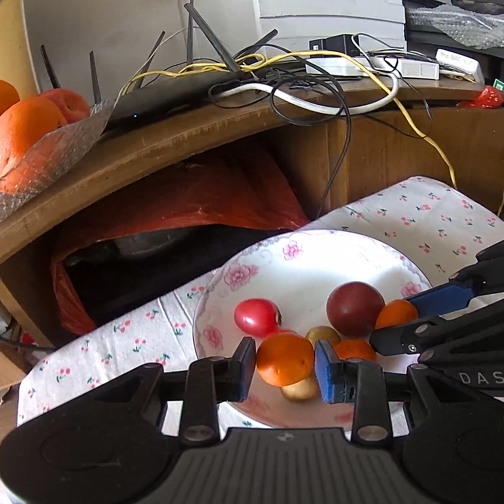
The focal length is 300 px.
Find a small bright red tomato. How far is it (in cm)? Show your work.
Position in the image: (257, 316)
Edges: (234, 318), (280, 318)
Span in the image = 280 - 234 = 46 px
True span ≈ 3.4 cm
Depth = focal length × true span / span in the image = 300 × 3.4 / 46 = 22.2 cm
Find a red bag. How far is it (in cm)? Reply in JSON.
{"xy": [233, 185], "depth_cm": 36.2}
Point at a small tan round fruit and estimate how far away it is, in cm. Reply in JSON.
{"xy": [306, 390], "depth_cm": 17.0}
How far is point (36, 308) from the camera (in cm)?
24.2
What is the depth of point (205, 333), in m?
0.206
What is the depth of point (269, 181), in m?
0.437
